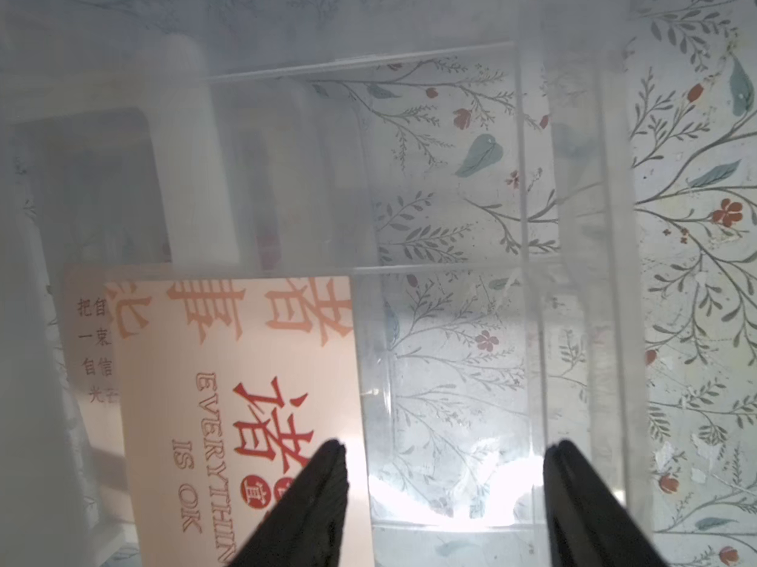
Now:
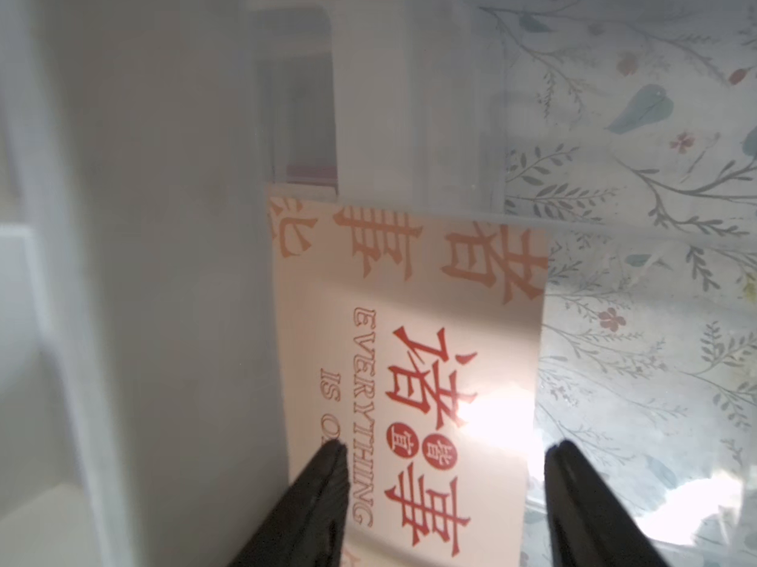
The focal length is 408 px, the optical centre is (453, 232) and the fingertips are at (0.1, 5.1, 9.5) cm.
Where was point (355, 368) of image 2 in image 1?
[204, 431]
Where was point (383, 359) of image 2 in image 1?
[227, 417]
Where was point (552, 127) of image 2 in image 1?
[409, 178]
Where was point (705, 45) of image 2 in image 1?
[518, 98]
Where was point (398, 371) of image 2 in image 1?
[243, 426]
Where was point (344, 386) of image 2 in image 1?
[196, 452]
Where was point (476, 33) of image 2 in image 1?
[323, 106]
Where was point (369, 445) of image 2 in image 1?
[226, 505]
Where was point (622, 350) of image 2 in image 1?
[499, 366]
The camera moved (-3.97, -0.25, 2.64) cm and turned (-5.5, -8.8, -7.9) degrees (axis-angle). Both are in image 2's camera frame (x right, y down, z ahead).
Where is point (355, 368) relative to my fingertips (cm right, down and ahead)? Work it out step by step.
Same point in image 1: (204, 431)
Lens distortion: small
Corrected for the turn = (204, 431) rotated by (5.5, 8.8, 7.9) degrees = (271, 344)
Parallax in x = 271 - 355 = -84 px
Pixels from centre = 271 - 453 = -182 px
Depth = (focal length * move right - pixels from centre * move ahead) / parallax = (408 * (-3.97) - (-182) * 2.64) / (-84) = (-1619.76 - (-480.48)) / (-84) = -1139.28 / (-84) = 13.6 cm
Right of the camera ≈ -3.2 cm
Down from the camera ≈ 4.2 cm
From the fingertips = (right, down, depth) - fingertips = (-3.2, 4.2, 13.6) - (0.1, 5.1, 9.5) = (-3.3, -0.9, 4.1) cm
Would closing now pinch that exact spot? no
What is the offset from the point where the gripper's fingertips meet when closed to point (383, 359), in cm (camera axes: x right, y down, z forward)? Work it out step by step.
Same point in image 1: (227, 417)
Lens distortion: small
Corrected for the turn = (227, 417) rotated by (5.5, 8.8, 7.9) degrees = (291, 336)
Parallax in x = 291 - 383 = -92 px
Pixels from centre = 291 - 453 = -162 px
Depth = (focal length * move right - pixels from centre * move ahead) / parallax = (408 * (-3.97) - (-162) * 2.64) / (-92) = (-1619.76 - (-427.68)) / (-92) = -1192.08 / (-92) = 13.0 cm
Right of the camera ≈ -2.2 cm
Down from the camera ≈ 3.7 cm
From the fingertips = (right, down, depth) - fingertips = (-2.2, 3.7, 13.0) - (0.1, 5.1, 9.5) = (-2.3, -1.4, 3.5) cm
Would closing now pinch that exact spot? no
